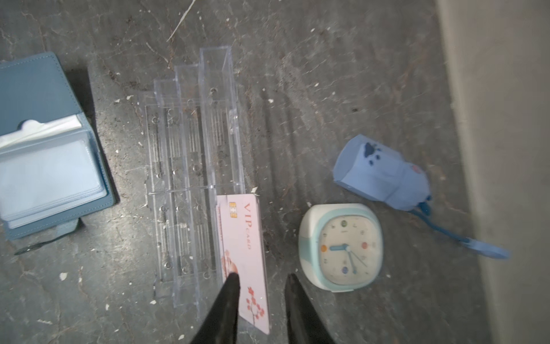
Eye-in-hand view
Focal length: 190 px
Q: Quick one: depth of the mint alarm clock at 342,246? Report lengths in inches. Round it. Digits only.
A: 9
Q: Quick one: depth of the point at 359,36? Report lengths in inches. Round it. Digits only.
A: 11
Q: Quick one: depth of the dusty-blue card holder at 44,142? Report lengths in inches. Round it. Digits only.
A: 8
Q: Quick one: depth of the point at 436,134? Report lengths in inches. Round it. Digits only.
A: 12
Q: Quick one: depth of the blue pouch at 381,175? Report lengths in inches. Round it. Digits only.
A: 8
